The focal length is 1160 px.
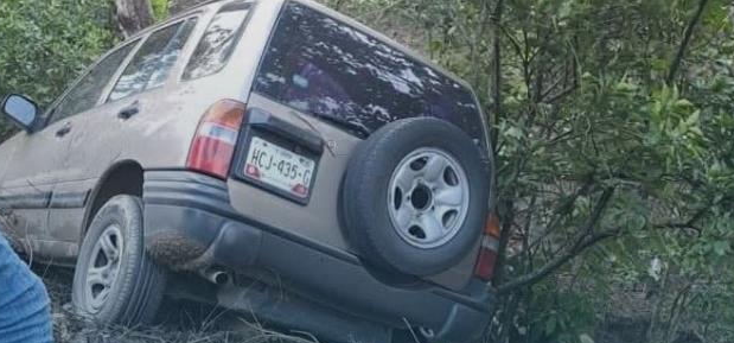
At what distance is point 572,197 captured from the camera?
609 centimetres

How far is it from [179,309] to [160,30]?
1.73 m

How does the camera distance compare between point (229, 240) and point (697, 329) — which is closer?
point (229, 240)

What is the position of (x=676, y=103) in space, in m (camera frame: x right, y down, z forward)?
(1.33, -0.29, 4.97)

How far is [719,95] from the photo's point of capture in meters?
5.64

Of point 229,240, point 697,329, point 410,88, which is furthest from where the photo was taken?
point 697,329

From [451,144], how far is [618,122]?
0.90 metres

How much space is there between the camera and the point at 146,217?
4964 mm

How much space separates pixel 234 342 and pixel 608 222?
83.0 inches

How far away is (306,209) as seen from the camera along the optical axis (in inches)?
195

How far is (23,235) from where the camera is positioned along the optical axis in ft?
21.9

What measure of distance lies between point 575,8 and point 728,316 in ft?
8.89

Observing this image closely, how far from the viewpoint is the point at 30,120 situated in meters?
7.02

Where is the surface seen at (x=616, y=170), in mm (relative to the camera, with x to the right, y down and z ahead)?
(1231, -6, 5715)

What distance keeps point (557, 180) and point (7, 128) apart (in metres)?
5.25

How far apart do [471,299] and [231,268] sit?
1242 millimetres

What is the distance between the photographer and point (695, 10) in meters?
5.76

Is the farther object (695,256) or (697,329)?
(697,329)

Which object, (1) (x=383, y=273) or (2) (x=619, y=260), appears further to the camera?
(2) (x=619, y=260)

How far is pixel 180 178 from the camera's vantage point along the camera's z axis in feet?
15.8

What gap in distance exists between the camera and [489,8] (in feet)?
19.9

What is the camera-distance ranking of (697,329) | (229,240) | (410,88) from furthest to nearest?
1. (697,329)
2. (410,88)
3. (229,240)

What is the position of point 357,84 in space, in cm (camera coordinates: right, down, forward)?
(-4, -40, 535)
